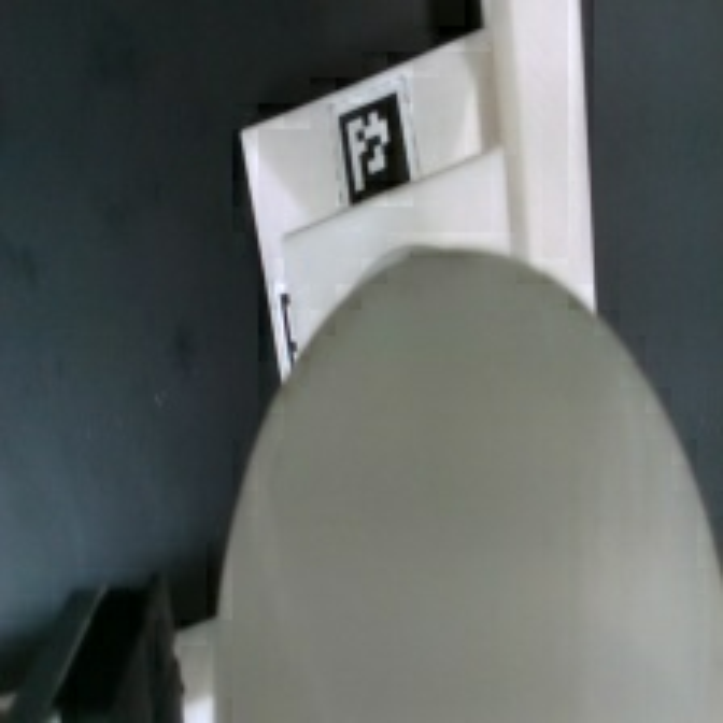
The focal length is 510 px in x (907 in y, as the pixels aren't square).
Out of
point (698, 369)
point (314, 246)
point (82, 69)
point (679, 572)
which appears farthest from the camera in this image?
point (698, 369)

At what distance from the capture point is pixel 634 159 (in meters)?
0.19

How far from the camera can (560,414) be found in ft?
0.24

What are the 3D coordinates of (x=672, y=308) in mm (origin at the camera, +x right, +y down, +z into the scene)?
(119, -10, 199)

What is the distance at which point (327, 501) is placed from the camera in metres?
0.07

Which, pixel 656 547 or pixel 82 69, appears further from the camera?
pixel 82 69

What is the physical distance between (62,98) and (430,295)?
0.15 meters

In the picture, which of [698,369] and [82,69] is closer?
[82,69]

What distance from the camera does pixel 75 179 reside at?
6.95 inches

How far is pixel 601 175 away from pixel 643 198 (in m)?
0.02

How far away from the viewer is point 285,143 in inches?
6.95

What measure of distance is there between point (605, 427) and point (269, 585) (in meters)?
0.05

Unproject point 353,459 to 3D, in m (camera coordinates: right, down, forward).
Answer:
(-0.002, 0.009, 0.075)

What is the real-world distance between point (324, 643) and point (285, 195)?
0.12 metres

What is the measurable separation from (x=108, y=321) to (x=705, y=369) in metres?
0.23

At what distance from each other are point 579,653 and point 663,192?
0.518 ft

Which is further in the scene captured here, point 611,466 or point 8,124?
point 8,124

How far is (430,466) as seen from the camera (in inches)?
2.92

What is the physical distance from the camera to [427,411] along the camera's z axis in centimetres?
7.5

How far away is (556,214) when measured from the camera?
0.520 ft

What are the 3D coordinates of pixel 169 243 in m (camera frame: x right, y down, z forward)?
(-0.070, -0.022, 0.182)

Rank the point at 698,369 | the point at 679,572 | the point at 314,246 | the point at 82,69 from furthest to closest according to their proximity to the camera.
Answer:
the point at 698,369
the point at 82,69
the point at 314,246
the point at 679,572

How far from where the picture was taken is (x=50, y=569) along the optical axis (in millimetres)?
200
